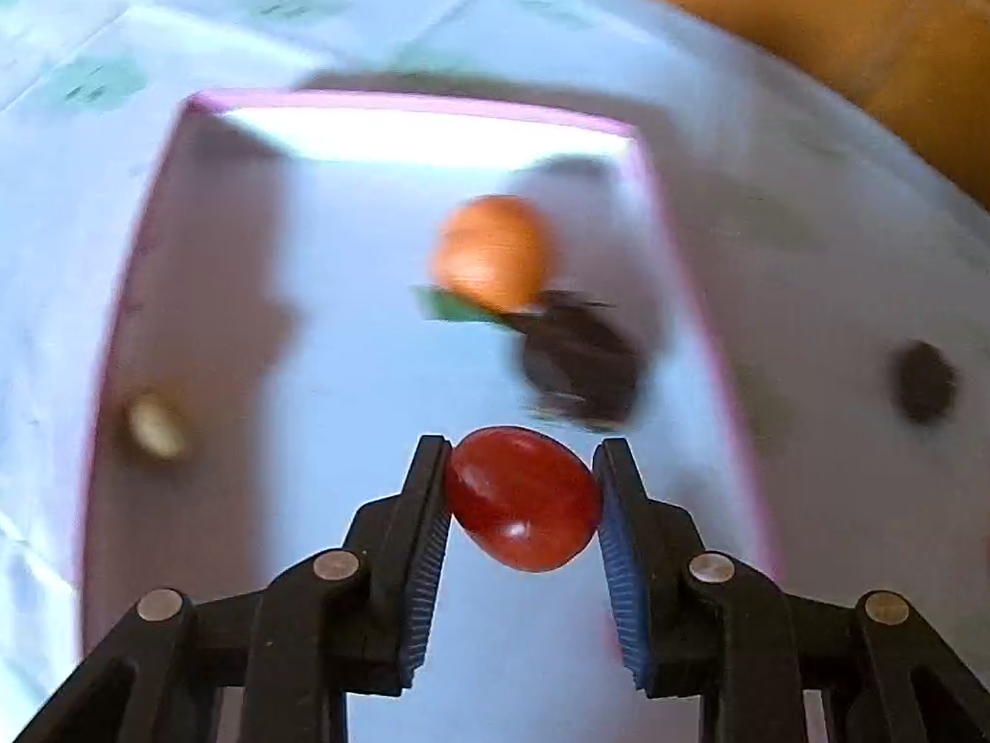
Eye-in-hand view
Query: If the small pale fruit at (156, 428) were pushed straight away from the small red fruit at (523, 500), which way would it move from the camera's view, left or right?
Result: left
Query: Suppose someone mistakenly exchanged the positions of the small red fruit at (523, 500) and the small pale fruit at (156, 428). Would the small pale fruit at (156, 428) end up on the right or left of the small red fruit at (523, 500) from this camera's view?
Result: right
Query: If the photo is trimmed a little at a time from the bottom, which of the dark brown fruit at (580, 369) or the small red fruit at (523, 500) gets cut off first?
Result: the small red fruit
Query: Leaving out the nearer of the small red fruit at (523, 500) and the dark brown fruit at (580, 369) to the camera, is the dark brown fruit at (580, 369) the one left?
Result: yes
